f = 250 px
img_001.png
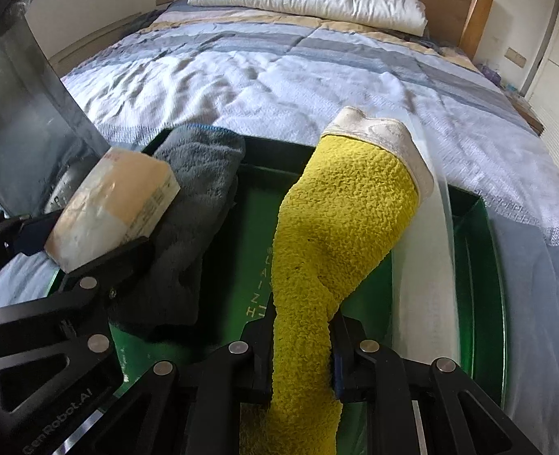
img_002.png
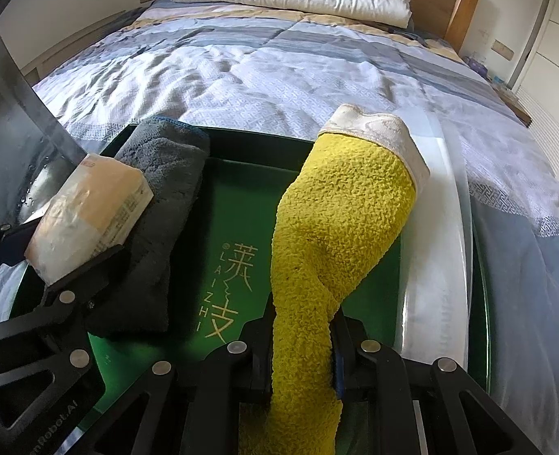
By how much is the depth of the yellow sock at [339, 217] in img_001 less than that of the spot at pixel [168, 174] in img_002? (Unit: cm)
4.1
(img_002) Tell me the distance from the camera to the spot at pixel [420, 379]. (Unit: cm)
6.0
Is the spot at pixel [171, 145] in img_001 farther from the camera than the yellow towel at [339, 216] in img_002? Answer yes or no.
yes
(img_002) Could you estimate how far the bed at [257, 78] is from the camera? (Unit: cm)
30.2
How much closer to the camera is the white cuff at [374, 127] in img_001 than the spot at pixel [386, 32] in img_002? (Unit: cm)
56.0
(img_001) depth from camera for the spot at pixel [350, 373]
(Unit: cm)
6.6
